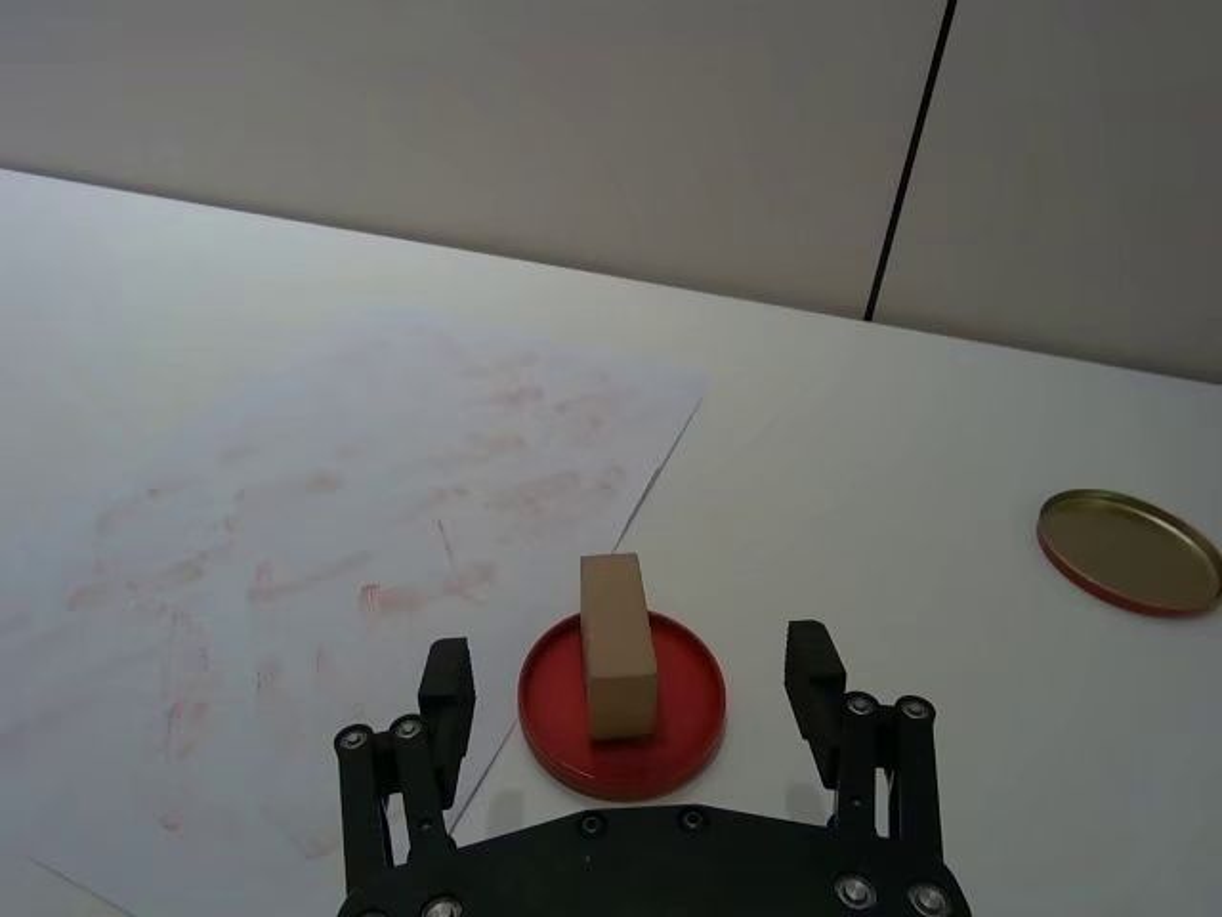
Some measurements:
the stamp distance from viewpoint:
21 centimeters
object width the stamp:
2 centimeters
